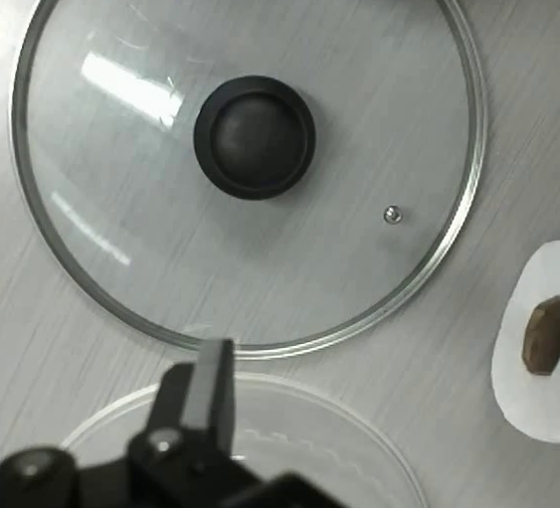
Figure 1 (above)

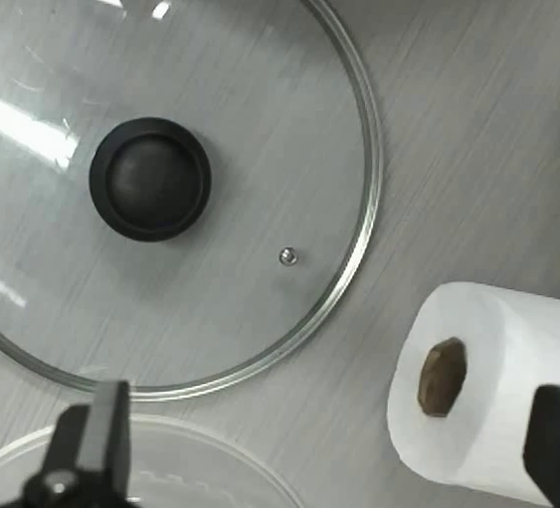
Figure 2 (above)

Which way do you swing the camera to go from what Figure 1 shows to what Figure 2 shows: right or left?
right
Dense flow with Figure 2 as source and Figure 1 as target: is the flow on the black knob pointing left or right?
right
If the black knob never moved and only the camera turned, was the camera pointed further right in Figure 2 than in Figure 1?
yes
